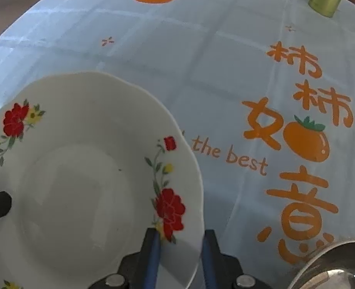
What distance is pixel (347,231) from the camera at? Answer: Around 17.4 cm.
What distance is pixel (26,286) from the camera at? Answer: Around 11.6 cm.
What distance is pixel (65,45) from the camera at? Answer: Around 29.6 cm.
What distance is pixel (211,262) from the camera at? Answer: Around 8.7 cm.
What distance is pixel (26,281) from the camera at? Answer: Around 11.9 cm.
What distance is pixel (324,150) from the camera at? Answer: Around 21.4 cm.
